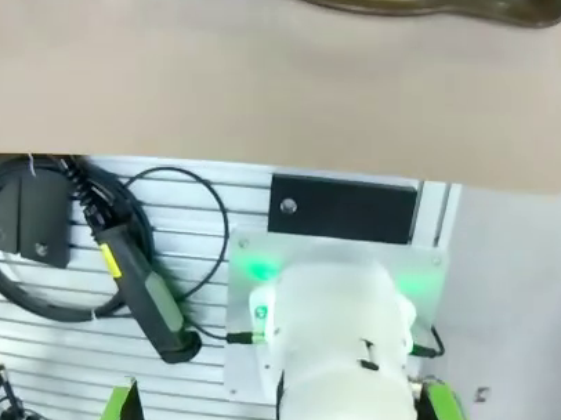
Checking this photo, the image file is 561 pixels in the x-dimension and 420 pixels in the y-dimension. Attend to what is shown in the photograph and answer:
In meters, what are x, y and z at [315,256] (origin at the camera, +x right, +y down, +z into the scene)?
(0.037, 0.048, 0.524)

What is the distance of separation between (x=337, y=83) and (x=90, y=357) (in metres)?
0.487

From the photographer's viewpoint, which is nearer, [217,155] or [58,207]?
[217,155]

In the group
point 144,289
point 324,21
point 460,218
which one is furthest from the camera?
point 460,218

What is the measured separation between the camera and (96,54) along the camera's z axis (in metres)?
0.331

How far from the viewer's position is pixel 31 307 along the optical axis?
22.43 inches

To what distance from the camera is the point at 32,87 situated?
33.9cm

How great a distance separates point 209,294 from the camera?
0.567 metres

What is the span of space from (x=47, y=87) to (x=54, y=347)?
0.404 metres

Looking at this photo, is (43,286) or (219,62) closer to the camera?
(219,62)

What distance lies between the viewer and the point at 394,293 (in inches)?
20.34

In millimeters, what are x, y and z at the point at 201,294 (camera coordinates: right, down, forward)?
(-92, 97, 567)

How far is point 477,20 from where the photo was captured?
31.4 centimetres

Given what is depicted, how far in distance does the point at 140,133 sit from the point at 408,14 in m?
0.201

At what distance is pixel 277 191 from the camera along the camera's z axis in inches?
19.80

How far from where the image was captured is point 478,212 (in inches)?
52.92

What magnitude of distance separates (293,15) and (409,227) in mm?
276

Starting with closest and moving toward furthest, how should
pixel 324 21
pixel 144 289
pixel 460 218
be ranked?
pixel 324 21
pixel 144 289
pixel 460 218

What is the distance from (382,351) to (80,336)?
15.51 inches

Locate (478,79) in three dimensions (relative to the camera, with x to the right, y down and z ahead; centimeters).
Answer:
(13.9, -9.4, 33.0)

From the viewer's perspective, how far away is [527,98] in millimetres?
332

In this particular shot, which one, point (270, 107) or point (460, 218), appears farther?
point (460, 218)

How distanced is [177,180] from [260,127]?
0.638 ft
